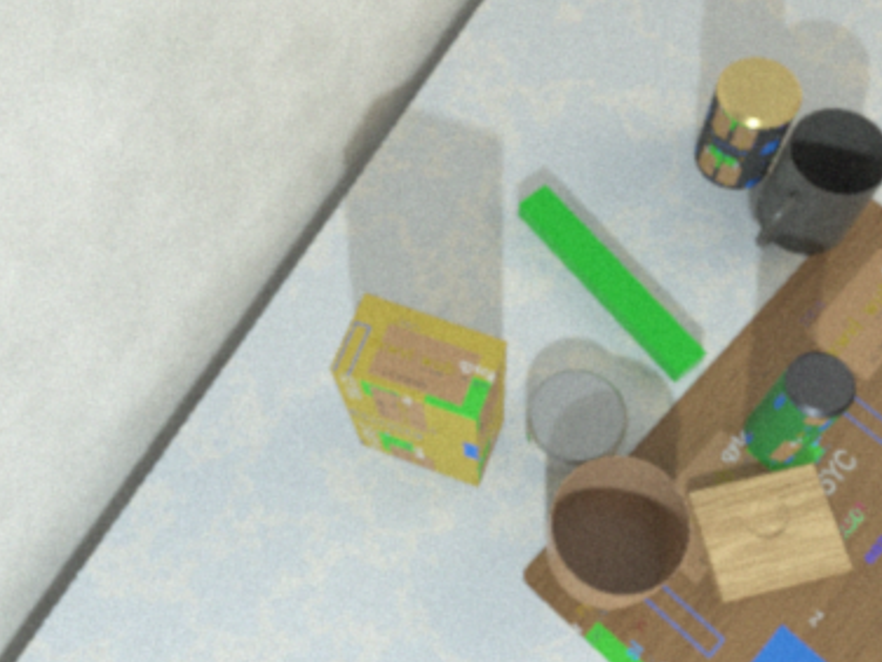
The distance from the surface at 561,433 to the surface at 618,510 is 0.081 m.
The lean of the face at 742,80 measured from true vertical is 90 deg.
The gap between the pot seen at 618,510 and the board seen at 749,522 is 0.025 m.
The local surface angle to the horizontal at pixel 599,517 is 0 deg.
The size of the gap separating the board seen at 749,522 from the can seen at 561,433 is 0.068 m.
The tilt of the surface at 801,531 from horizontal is 1 deg.
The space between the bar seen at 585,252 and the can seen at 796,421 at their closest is 0.062 m.
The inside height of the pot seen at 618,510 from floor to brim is 0.085 m.
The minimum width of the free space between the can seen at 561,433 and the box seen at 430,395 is 0.019 m.
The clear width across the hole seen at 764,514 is 0.040 m.
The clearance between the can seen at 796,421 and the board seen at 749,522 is 0.007 m.
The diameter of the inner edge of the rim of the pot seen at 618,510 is 0.104 m.
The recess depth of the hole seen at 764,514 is 0.003 m.
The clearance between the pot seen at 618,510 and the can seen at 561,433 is 0.012 m.
